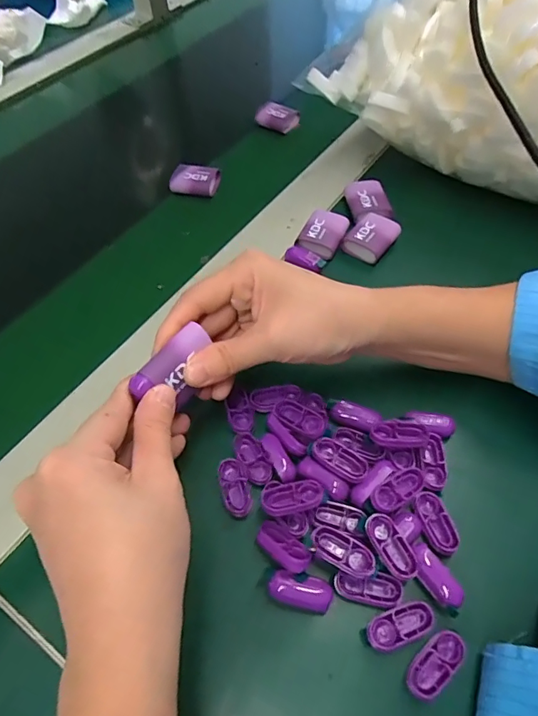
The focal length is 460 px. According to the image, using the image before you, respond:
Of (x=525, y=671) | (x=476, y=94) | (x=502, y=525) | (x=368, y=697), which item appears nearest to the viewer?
(x=525, y=671)

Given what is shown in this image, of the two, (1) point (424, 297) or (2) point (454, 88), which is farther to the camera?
(2) point (454, 88)

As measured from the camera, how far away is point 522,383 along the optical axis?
285 millimetres

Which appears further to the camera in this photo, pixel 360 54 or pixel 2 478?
pixel 360 54

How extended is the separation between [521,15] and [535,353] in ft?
0.740

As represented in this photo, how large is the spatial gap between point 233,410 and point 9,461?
0.144m

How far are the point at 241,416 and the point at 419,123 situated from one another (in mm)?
281

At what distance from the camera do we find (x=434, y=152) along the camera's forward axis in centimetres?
39.8

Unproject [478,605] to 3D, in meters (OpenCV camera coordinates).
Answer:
(0.111, 0.131, 0.242)

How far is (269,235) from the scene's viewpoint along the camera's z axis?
39.6 cm

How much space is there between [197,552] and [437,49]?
386 millimetres

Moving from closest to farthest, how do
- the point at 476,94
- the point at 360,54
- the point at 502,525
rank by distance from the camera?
the point at 502,525
the point at 476,94
the point at 360,54

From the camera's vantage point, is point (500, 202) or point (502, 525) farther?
point (500, 202)

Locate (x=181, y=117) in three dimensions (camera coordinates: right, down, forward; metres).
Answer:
(-0.164, -0.452, 0.861)

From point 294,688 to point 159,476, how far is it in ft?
0.425

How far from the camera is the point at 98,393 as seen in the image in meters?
0.332

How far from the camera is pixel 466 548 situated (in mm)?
258

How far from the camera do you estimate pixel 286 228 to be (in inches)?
16.02

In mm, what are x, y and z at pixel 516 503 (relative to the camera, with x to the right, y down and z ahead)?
(146, 86, 270)

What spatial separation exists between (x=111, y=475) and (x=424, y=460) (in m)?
0.180

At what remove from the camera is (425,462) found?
0.901ft

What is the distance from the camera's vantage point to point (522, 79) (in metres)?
0.317

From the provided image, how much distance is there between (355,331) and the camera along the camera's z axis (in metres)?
0.252
